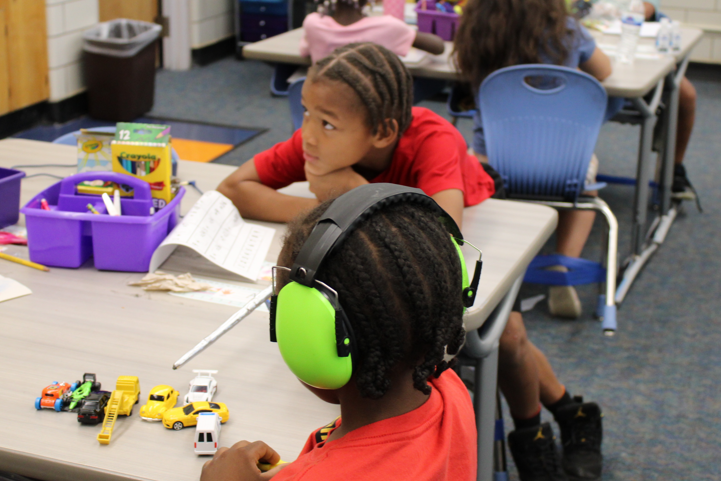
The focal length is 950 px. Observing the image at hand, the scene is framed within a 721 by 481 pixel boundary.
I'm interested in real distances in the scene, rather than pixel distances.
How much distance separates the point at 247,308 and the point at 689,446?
1.31m

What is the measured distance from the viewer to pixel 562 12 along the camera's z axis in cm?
265

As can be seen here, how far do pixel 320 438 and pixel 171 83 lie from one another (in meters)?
4.70

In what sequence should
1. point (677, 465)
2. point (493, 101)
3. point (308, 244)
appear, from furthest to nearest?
point (493, 101) > point (677, 465) > point (308, 244)

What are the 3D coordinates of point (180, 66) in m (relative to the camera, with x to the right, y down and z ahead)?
(-1.09, -1.06, 5.76)

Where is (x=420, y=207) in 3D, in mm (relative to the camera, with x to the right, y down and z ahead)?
(58, -32, 916)

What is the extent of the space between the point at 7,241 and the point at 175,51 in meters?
4.28

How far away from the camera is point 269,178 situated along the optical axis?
1820 millimetres

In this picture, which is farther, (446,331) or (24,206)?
(24,206)

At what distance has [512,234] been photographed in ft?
5.59

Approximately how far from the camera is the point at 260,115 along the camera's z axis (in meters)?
4.91

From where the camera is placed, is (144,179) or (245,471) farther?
(144,179)

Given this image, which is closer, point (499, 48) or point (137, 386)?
point (137, 386)

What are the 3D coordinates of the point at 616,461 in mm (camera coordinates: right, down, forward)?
(580, 501, 2162)

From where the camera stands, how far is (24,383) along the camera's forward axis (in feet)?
3.98

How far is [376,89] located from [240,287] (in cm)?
39

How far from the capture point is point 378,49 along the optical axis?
1598 mm

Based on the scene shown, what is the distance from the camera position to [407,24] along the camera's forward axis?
335cm

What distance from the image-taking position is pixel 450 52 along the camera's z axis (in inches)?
126

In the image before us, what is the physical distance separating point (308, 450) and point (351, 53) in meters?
0.76

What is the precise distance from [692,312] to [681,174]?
103cm

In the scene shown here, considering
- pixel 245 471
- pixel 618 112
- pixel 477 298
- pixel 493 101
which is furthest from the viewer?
pixel 618 112

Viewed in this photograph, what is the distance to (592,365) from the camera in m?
2.57
